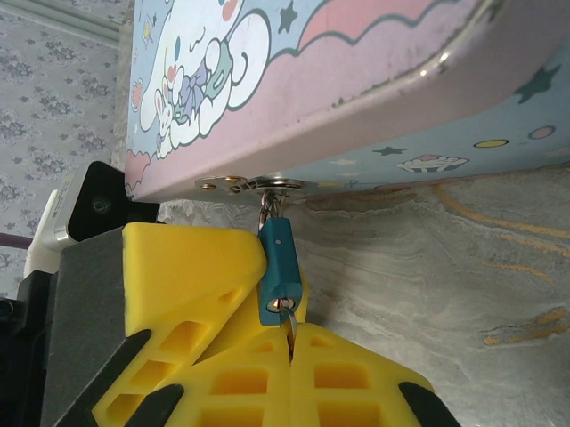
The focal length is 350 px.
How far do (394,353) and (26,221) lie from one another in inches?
26.55

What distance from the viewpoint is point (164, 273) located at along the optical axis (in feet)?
0.297

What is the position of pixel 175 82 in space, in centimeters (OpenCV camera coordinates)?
(-3.7, -4.3, 11.4)

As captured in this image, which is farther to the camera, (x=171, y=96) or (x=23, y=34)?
(x=23, y=34)

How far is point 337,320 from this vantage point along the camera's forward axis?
0.488ft

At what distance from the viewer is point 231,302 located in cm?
9.8

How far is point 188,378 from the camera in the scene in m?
0.067

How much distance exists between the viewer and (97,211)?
154mm

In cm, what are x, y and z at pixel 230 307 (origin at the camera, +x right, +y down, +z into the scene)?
(-1.6, 2.7, 9.9)

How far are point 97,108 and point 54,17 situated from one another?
0.556 ft

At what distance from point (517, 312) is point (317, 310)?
8.3 centimetres

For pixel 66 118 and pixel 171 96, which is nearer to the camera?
pixel 171 96

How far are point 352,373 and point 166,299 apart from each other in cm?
4.7

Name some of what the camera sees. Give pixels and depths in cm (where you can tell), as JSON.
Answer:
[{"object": "tin", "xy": [356, 98]}, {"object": "thin metal key", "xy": [289, 322], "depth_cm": 9.5}, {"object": "padlock", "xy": [281, 261], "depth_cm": 10.2}]

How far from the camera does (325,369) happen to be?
7.2cm

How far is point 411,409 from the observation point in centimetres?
5.6

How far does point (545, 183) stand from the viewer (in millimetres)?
92

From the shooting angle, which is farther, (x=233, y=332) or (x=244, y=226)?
(x=244, y=226)
